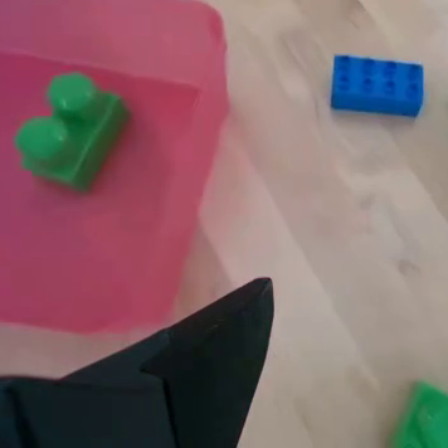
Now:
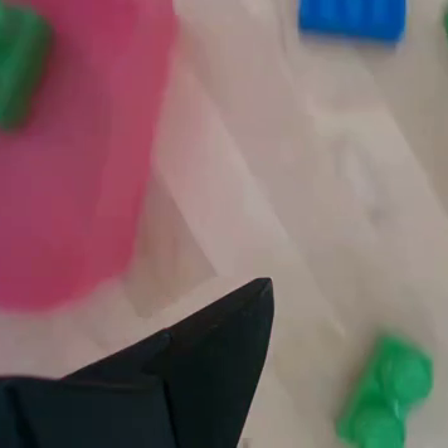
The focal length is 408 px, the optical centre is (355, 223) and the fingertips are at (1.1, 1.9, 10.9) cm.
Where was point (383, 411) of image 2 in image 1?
out of view
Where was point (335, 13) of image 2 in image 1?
[362, 90]
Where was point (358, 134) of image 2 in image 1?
[385, 192]
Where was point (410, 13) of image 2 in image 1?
[427, 89]
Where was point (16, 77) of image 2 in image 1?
[96, 146]
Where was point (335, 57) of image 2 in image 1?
[363, 128]
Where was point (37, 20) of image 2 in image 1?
[120, 101]
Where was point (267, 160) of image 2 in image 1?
[303, 217]
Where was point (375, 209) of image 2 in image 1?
[404, 260]
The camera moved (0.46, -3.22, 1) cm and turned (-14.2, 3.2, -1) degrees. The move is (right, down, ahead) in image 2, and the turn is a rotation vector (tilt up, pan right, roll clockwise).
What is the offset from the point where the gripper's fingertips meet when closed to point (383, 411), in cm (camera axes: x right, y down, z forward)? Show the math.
Same point in image 1: out of view, so can't triangulate
Estimated depth ~ 21.1 cm
Right of the camera = (x - centre x) * depth / focal length = (383 - 355) * 21.1 / 408 = 1.4 cm
Down from the camera = (y - centre y) * depth / focal length = (411 - 223) * 21.1 / 408 = 9.7 cm
Offset = (right, down, depth) - fingertips = (1.4, 9.7, 21.1) - (1.1, 1.9, 10.9) = (0.3, 7.8, 10.2) cm
Is that point where the fingertips would close? no
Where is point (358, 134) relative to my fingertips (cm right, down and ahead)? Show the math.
Same point in image 1: (385, 192)
Lens distortion: small
Corrected for the turn = (385, 192) rotated by (14.2, -3.2, 1) degrees = (364, 87)
Parallax in y = 87 - 134 = -47 px
Pixels from centre = 87 - 223 = -136 px
Depth = (focal length * move down - pixels from centre * move ahead) / parallax = (408 * (-3.22) - (-136) * 1) / (-47) = (-1313.76 - (-136)) / (-47) = -1177.76 / (-47) = 25.1 cm
Right of the camera = (x - centre x) * depth / focal length = (358 - 355) * 25.1 / 408 = 0.2 cm
Down from the camera = (y - centre y) * depth / focal length = (134 - 223) * 25.1 / 408 = -5.5 cm
Offset = (right, down, depth) - fingertips = (0.2, -5.5, 25.1) - (1.1, 1.9, 10.9) = (-0.9, -7.4, 14.2) cm
Is that point where the fingertips would close? no
